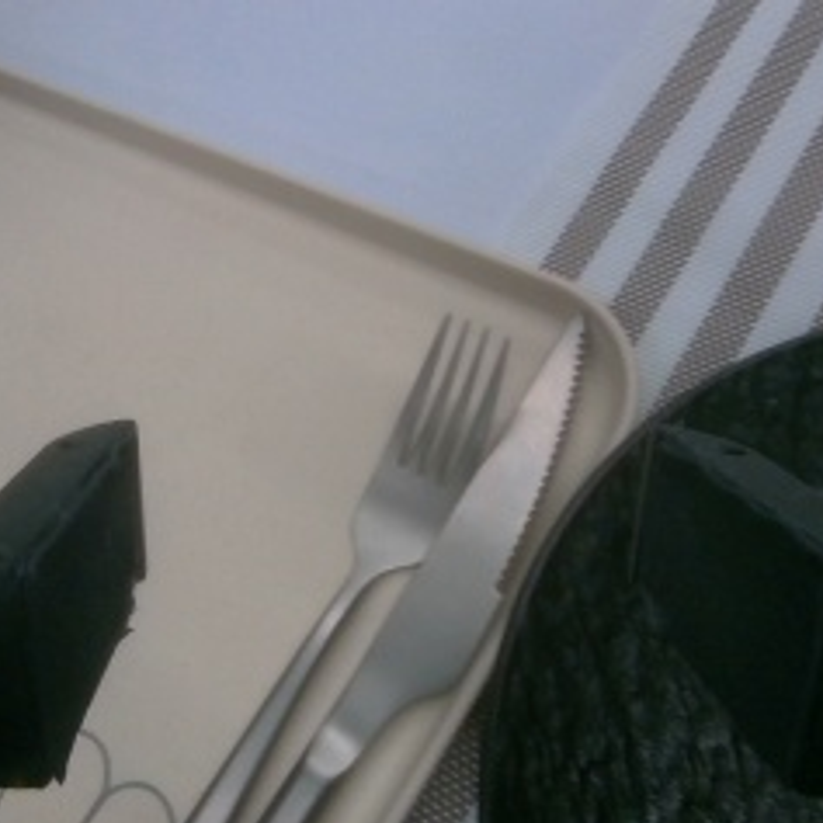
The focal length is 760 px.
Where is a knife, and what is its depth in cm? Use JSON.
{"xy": [418, 654], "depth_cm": 17.2}
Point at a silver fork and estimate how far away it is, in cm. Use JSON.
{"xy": [435, 453], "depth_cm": 19.6}
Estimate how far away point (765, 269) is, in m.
0.197
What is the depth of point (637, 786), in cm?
14.4
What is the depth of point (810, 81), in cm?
21.6
